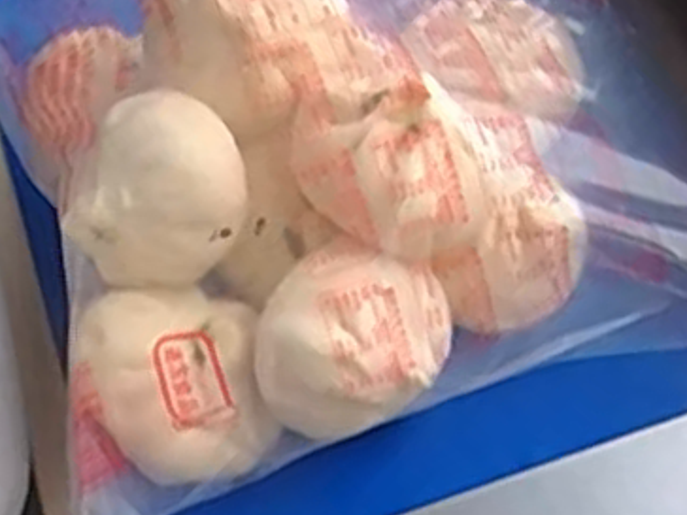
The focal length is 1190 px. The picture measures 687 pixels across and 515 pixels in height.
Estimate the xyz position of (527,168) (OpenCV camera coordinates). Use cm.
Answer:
(6.4, -3.1, 41.1)

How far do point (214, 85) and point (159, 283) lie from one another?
7.5 cm

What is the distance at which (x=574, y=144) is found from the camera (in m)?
0.429

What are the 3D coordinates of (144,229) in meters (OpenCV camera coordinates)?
(-0.068, -0.010, 0.409)

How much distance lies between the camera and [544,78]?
0.438m

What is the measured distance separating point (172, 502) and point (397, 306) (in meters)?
0.103

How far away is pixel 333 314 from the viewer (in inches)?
15.66

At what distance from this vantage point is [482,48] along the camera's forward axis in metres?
0.441

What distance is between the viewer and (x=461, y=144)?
409 mm

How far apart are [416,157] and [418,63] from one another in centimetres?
3.7

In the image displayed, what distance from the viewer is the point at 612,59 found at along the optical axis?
1.583 feet

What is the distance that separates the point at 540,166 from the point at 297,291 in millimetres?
95

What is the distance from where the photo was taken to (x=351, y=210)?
409mm

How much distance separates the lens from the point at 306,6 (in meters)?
0.426

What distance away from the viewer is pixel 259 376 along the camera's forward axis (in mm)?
411

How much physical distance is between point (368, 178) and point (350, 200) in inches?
0.43

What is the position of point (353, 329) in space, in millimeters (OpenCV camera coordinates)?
(4, 24, 399)

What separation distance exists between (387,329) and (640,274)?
0.092 meters
